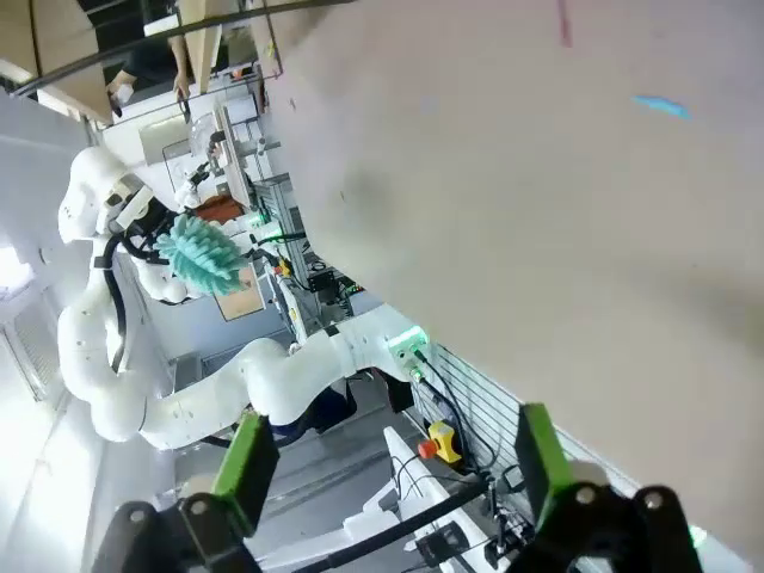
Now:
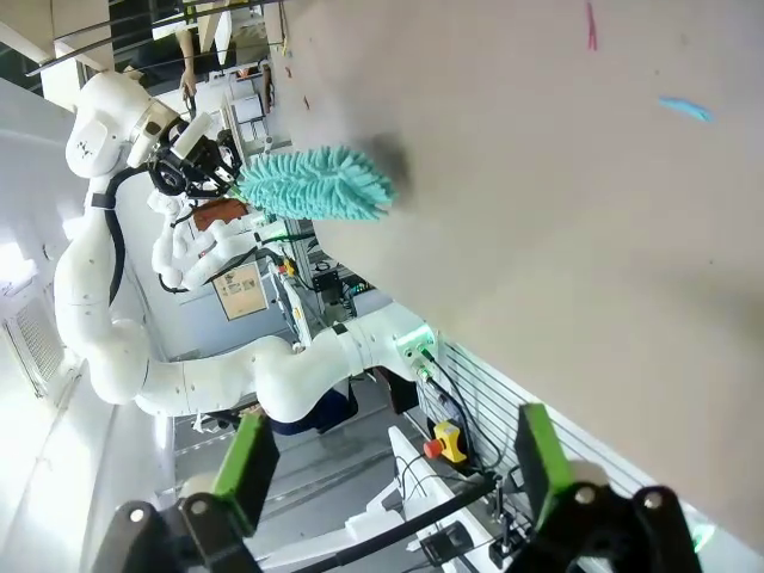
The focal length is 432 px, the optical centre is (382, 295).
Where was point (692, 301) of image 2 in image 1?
[674, 306]
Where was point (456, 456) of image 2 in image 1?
[451, 456]
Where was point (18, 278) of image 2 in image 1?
[15, 283]
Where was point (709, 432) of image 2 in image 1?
[694, 440]
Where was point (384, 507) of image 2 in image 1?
[381, 508]
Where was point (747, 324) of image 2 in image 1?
[731, 330]
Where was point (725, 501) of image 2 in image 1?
[711, 509]
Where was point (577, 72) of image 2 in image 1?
[552, 71]
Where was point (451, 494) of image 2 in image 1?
[446, 495]
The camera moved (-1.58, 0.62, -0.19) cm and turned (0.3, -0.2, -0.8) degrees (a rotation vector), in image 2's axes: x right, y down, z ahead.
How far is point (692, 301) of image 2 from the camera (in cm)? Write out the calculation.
Match in image 1: (674, 306)
Lens distortion: too large to triangulate
Estimated depth ≈ 20.6 cm
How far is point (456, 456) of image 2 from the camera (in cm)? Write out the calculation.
Match in image 1: (451, 456)
Lens distortion: too large to triangulate
Estimated depth ≈ 92.3 cm
